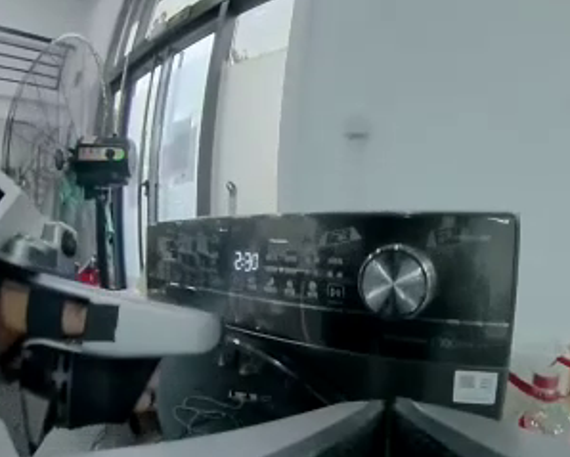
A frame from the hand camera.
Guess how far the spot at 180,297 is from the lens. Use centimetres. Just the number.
47.8
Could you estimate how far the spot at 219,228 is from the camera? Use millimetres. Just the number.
402
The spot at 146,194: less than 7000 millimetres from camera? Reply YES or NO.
YES
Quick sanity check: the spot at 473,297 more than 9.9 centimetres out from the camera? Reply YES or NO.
YES
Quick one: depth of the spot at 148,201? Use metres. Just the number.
2.743
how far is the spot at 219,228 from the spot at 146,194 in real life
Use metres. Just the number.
2.667
